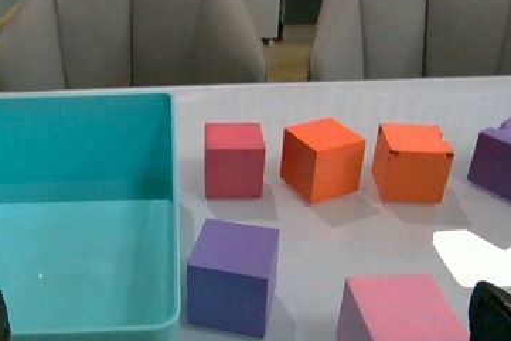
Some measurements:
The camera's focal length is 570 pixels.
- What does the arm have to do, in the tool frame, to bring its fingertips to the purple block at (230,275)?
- right 3.1cm, down 18.9cm and forward 22.5cm
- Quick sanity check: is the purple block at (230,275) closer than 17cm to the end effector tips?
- no
